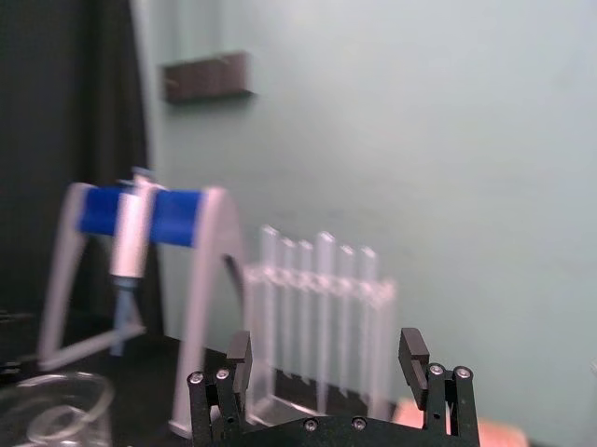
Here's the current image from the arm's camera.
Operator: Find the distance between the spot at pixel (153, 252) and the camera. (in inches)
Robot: Depth: 39.0 in.
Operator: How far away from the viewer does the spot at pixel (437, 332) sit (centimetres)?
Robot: I'd estimate 71.0 cm.
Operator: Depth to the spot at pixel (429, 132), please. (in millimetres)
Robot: Its depth is about 670 mm.
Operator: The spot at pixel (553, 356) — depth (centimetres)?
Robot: Looks like 61.9 cm.
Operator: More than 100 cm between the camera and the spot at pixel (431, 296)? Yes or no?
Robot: no
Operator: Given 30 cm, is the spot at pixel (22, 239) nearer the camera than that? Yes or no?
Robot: no
